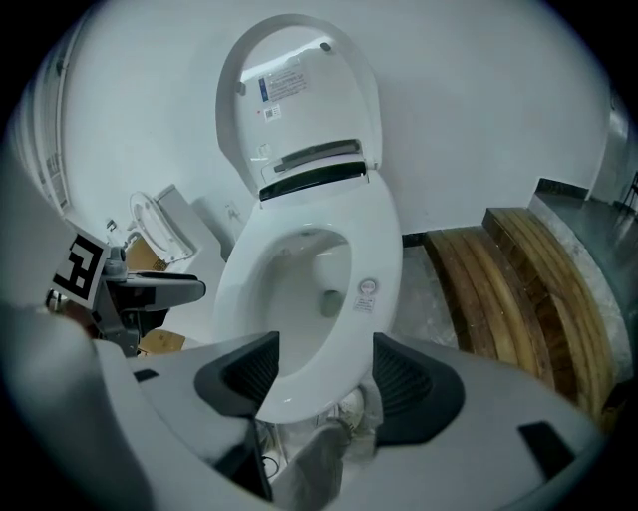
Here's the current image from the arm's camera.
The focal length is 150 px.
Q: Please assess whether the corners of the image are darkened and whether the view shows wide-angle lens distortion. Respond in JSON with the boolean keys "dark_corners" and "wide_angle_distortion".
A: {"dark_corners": true, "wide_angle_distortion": true}
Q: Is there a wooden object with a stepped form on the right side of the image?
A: Yes, a brown wooden object with a stepped form is visible on the right side.
Q: Determine whether the seat at (x=377, y=250) is positioned at a distance of less than 100 mm from the camera. True or false?
A: False.
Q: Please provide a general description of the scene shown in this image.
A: A wide-angle view looks down on a white toilet with its lid raised, standing in front of a pale wall. A brown wooden stepped structure is to the right, while a second gripper-like device bearing a black-and-white square marker is to the left. The dark-tipped jaws of a gripper extend into the view from the bottom.
